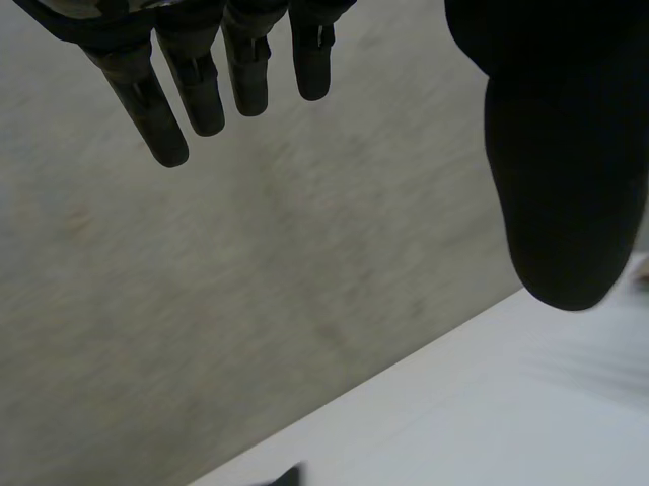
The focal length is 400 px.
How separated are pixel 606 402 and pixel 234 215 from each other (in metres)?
0.534

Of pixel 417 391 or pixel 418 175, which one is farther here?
pixel 418 175

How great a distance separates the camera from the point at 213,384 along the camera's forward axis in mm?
602

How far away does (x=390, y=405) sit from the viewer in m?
0.581

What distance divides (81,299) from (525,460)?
22.44 inches

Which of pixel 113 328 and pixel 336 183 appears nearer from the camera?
pixel 113 328

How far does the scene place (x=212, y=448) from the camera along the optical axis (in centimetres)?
59.7

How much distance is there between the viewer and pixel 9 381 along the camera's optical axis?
508 mm

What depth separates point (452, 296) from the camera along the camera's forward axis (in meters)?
0.777

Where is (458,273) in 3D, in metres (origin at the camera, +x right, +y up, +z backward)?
(0.263, -0.054, -0.785)

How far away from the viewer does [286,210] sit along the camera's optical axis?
658mm

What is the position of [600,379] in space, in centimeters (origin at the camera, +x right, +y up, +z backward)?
(32.2, -15.6, -46.1)

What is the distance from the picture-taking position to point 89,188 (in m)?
0.552

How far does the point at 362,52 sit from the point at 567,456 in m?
0.677

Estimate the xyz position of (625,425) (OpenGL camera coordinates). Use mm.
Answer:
(291, -175, -384)

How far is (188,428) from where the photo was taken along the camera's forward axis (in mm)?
585

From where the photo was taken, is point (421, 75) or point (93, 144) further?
point (421, 75)

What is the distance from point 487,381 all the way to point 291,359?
0.297 m

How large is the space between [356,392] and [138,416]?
33.3cm

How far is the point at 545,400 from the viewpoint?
1.516 feet

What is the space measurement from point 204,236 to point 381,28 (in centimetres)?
50.9
